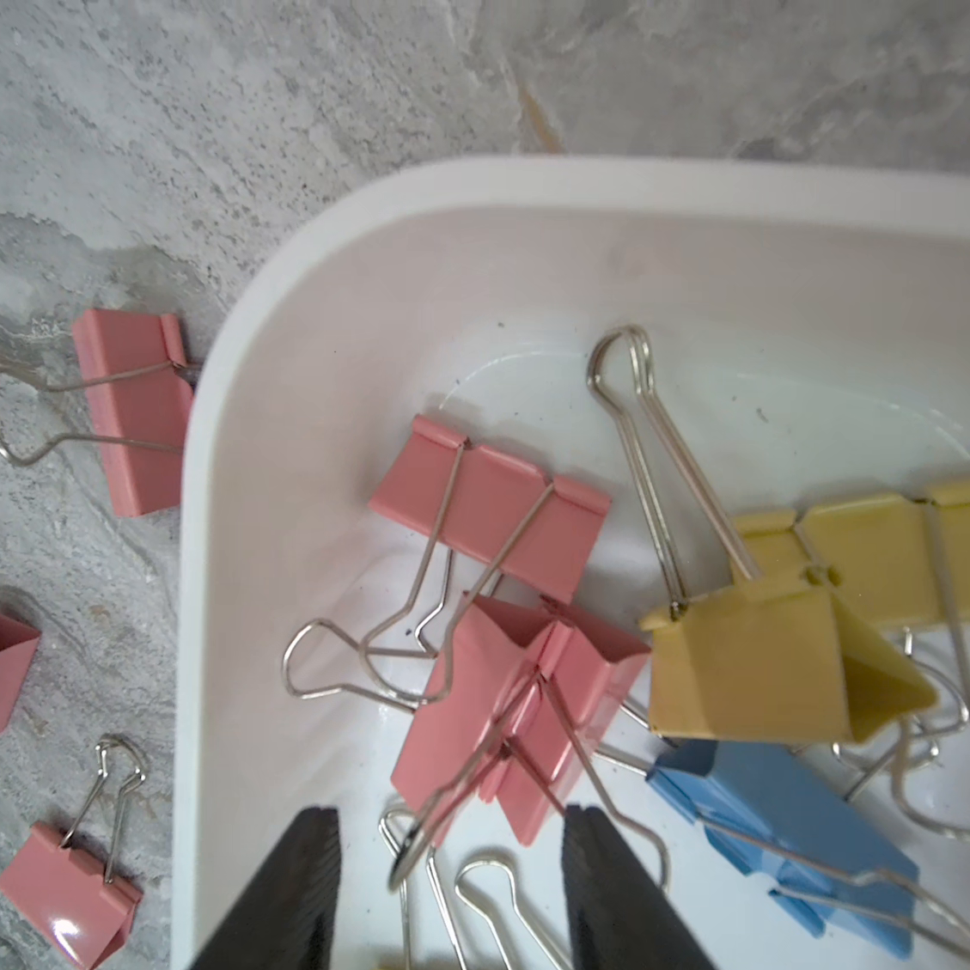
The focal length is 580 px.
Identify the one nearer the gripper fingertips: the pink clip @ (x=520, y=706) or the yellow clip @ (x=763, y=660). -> It's the pink clip.
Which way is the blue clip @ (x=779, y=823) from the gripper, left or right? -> I'd say right.
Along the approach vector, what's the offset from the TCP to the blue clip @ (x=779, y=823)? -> Roughly 1.9 cm.
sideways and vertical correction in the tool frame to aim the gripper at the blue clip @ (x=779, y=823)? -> Shift 6.8 cm to the right and 2.2 cm down.
